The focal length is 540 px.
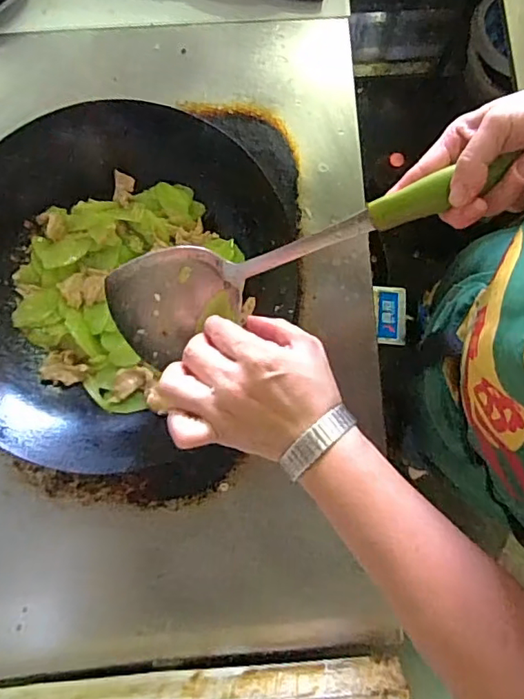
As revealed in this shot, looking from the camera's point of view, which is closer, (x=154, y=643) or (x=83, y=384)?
(x=83, y=384)

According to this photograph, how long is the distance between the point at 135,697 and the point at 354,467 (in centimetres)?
41.9

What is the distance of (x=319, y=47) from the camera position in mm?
648

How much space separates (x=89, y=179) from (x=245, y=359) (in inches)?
14.83

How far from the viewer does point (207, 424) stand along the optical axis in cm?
38.3

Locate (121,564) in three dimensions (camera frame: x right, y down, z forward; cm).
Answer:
(-15.2, 23.0, 69.4)

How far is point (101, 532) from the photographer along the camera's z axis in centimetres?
68.6

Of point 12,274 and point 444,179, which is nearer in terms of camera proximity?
point 444,179

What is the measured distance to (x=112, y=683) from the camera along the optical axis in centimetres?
67.1

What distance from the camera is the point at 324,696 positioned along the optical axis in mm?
609

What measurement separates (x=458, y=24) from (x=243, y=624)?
1345 millimetres

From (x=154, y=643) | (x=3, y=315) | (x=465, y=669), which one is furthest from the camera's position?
(x=154, y=643)

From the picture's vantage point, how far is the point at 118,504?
2.242 ft

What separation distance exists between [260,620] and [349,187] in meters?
0.52

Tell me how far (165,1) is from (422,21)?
84.1 centimetres

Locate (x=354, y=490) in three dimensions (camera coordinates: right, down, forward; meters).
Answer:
(0.064, 0.088, 0.375)

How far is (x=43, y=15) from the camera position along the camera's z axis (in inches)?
26.65

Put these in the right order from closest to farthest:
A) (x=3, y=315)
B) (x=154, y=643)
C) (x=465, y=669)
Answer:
(x=465, y=669) < (x=3, y=315) < (x=154, y=643)

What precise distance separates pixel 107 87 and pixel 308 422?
0.52 meters

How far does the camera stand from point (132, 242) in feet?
2.12

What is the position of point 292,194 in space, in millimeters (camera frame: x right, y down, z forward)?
(40, -196, 645)

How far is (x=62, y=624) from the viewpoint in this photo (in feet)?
2.32
